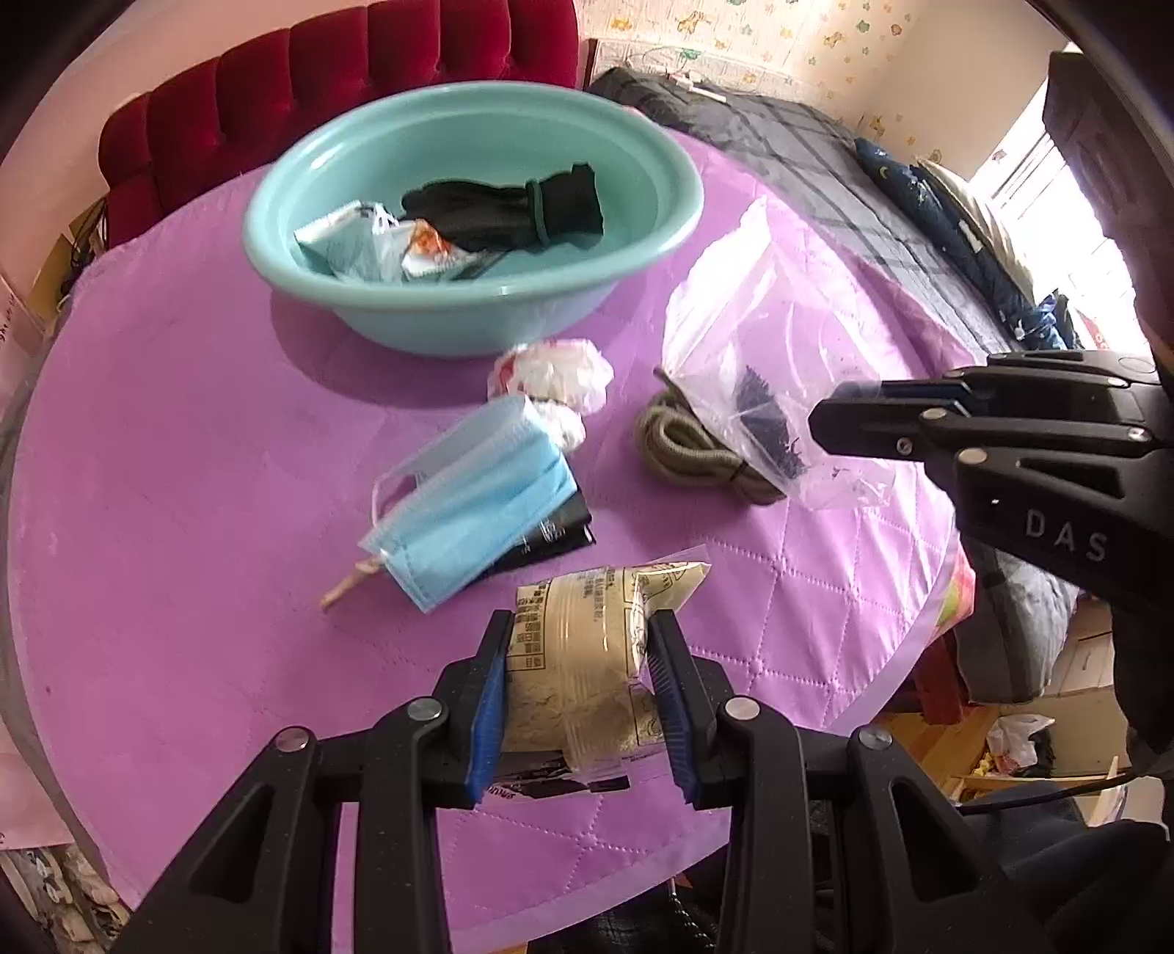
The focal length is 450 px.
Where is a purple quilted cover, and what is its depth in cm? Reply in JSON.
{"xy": [210, 435], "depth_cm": 21.0}
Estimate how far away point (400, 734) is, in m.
0.068
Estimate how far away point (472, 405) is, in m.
0.247
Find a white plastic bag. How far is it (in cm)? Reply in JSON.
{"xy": [756, 346], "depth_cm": 14.2}
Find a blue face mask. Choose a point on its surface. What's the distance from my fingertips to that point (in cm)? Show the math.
Where the fingertips would meet: at (578, 625), depth ≈ 13.1 cm
Blue face mask: at (495, 475), depth ≈ 18.2 cm
Forward = object depth − fingertip depth = 18.2 − 13.1 = 5.1 cm
Right of the fingertips ≈ -3.4 cm
Down from the fingertips ≈ -4.8 cm
Straight-line distance = √(forward² + right² + down²) = √(5.1² + (-3.4)² + (-4.8)²) = 7.8 cm
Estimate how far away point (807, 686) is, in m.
0.225
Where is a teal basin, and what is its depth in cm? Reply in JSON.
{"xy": [503, 133], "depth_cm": 26.4}
